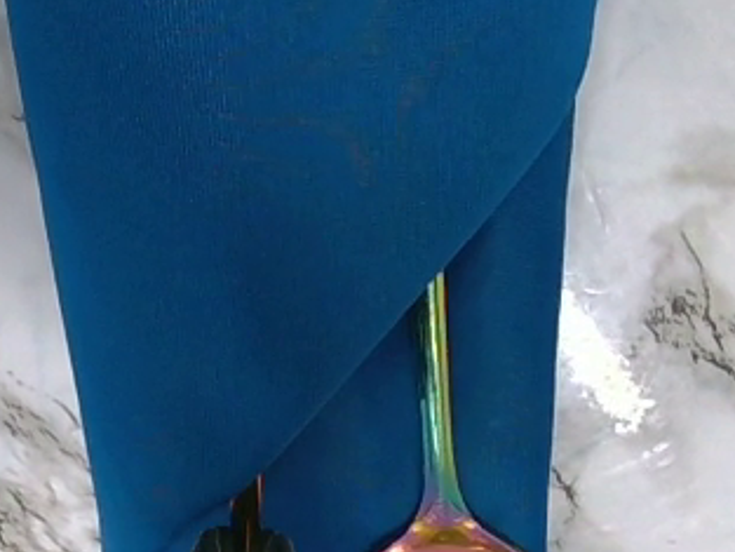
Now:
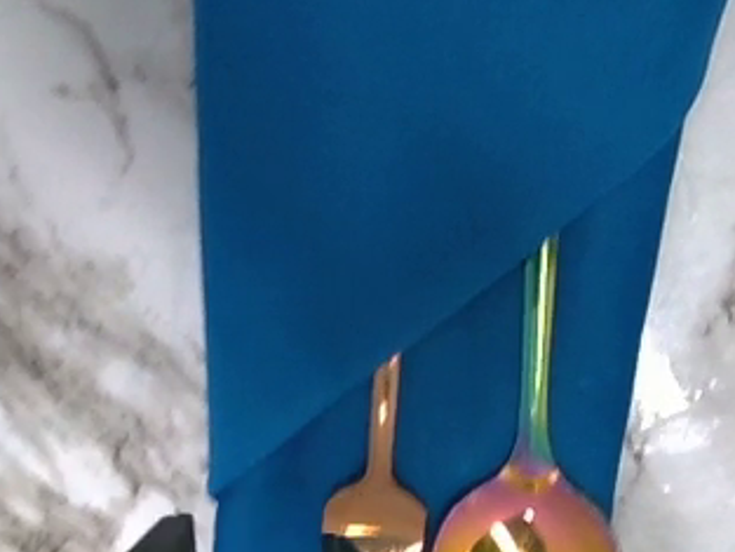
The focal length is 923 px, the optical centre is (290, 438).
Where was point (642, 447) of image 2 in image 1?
[573, 484]
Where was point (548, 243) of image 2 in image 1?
[441, 272]
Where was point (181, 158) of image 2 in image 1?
[23, 201]
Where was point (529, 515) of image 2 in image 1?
out of view
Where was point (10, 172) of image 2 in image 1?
out of view
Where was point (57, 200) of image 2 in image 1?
out of view
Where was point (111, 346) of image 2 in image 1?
out of view
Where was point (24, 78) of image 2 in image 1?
out of view
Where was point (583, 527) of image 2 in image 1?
out of view
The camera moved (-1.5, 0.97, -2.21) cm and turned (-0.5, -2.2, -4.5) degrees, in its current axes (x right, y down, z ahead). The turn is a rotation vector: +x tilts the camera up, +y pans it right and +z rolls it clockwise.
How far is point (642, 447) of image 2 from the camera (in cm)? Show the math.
In image 1: (573, 484)
Lens distortion: small
With the camera's turn undone = (573, 484) rotated by (0.5, 2.2, 4.5) degrees = (608, 500)
Shift in y = 500 − 447 = 53 px
Pixels from centre = 500 − 438 = 62 px
Depth = (focal length × move down − pixels from centre × move ahead) / shift = (923 × 0.97 − 62 × (-2.21)) / 53 = (895.31 − (-137.02)) / 53 = 1032.33 / 53 = 19.5 cm
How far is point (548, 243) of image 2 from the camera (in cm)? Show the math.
In image 1: (441, 272)
Lens distortion: small
With the camera's turn undone = (441, 272) rotated by (0.5, 2.2, 4.5) degrees = (491, 276)
Shift in x = 491 − 548 = -57 px
Pixels from centre = 491 − 290 = 201 px
Depth = (focal length × move right − pixels from centre × move ahead) / shift = (923 × (-1.5) − 201 × (-2.21)) / (-57) = (-1384.5 − (-444.21)) / (-57) = -940.29 / (-57) = 16.5 cm
